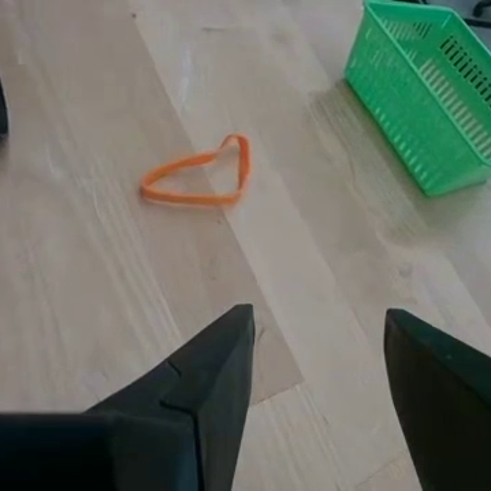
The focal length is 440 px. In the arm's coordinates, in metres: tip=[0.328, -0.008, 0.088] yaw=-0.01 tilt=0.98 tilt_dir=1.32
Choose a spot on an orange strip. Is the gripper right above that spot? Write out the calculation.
Orange strip: pixel (198, 198)
Going straight down, the gripper lands at: (226, 412)
Error right in the image ≈ -0.024 m
Error up in the image ≈ 0.107 m
Image right, in the arm's axes = (cos(yaw), sin(yaw)) = (cos(-0.01), sin(-0.01)) = (1.000, -0.010)
Image up, in the arm's axes = (-sin(yaw), cos(yaw)) = (0.010, 1.000)
Move = error right × image right + error up × image up = -0.024 × (1.000, -0.010) + 0.107 × (0.010, 1.000) = (-0.023, 0.107) m
Target = tip + move = (0.328, -0.008) + (-0.023, 0.107) = (0.305, 0.099) m
Distance to move = √((-0.023)² + 0.107²) = 0.109 m
Lined up (within 0.02 m)? 0.109 ≥ 0.02, so no
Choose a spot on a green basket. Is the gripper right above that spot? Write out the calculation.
Green basket: pixel (410, 34)
Going straight down, the gripper lands at: (226, 412)
Error right in the image ≈ 0.127 m
Error up in the image ≈ 0.304 m
Image right, in the arm's axes = (cos(yaw), sin(yaw)) = (cos(-0.01), sin(-0.01)) = (1.000, -0.010)
Image up, in the arm's axes = (-sin(yaw), cos(yaw)) = (0.010, 1.000)
Move = error right × image right + error up × image up = 0.127 × (1.000, -0.010) + 0.304 × (0.010, 1.000) = (0.130, 0.303) m
Target = tip + move = (0.328, -0.008) + (0.130, 0.303) = (0.458, 0.295) m
Distance to move = √(0.130² + 0.303²) = 0.330 m
Lined up (within 0.02 m)? 0.330 ≥ 0.02, so no
